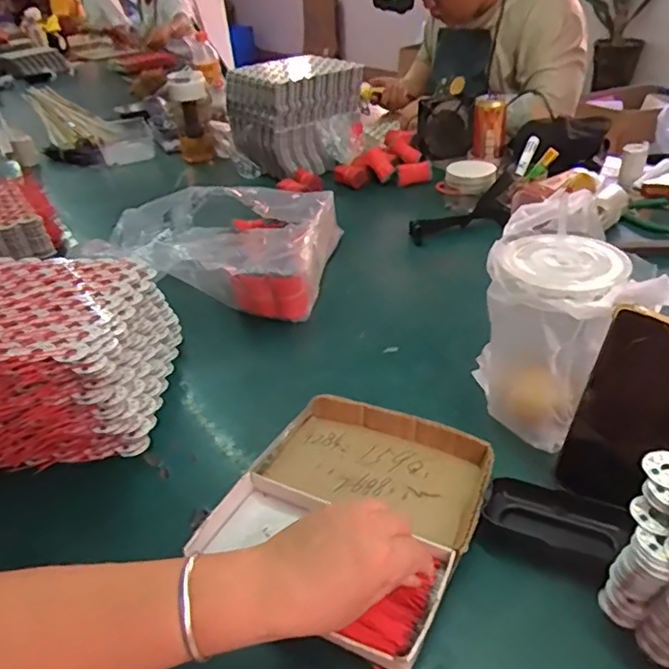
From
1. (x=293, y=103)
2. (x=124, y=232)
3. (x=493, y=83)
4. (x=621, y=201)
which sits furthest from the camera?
(x=493, y=83)

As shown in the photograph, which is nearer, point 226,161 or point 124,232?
point 124,232

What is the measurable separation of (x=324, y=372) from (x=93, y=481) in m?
0.263

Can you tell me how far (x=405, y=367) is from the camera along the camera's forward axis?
2.101 feet

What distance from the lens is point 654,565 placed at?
1.102ft

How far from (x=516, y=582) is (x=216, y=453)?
0.291m

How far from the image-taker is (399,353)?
2.162 ft

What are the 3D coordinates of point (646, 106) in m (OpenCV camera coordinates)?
(1.207, -0.881, 2.215)

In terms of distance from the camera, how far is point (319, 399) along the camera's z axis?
563 millimetres

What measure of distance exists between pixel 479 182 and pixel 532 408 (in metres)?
0.535

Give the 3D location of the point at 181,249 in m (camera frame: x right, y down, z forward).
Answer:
(-0.192, -0.107, 0.723)

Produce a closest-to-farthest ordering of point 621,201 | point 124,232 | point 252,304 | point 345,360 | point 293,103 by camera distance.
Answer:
point 345,360 < point 252,304 < point 621,201 < point 124,232 < point 293,103

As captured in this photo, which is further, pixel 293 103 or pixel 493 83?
pixel 493 83

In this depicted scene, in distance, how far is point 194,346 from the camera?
722mm

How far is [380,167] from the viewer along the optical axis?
1073mm

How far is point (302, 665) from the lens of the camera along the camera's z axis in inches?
14.54

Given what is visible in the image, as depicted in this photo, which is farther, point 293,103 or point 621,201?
point 293,103

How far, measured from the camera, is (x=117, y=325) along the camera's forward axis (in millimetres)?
581

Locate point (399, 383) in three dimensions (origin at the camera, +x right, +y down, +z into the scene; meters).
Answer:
(0.071, 0.054, 0.627)

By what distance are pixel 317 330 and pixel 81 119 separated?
1.746m

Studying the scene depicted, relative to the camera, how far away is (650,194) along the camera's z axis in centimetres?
90.5

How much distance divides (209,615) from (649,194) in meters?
0.905

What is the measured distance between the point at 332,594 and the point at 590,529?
22.3 cm
